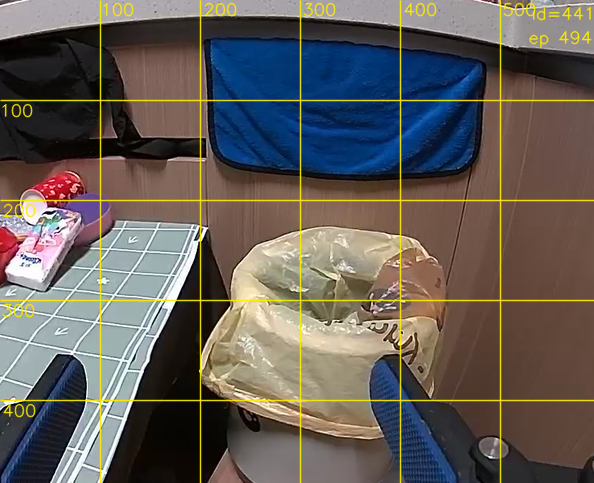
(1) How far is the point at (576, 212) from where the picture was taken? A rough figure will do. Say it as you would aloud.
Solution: Thirty-nine centimetres
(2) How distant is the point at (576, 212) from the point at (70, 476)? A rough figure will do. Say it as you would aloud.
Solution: Fifty-one centimetres
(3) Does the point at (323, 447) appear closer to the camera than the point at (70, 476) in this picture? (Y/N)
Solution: N
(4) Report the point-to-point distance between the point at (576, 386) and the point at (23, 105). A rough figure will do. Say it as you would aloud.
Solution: Seventy-seven centimetres
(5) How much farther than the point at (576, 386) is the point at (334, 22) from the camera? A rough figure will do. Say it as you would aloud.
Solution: Twelve centimetres
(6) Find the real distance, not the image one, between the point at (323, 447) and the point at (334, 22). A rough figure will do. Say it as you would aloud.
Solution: Forty-eight centimetres
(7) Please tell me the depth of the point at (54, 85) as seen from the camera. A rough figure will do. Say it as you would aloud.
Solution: Forty-nine centimetres
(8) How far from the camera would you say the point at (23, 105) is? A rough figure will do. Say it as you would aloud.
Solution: Fifty-one centimetres
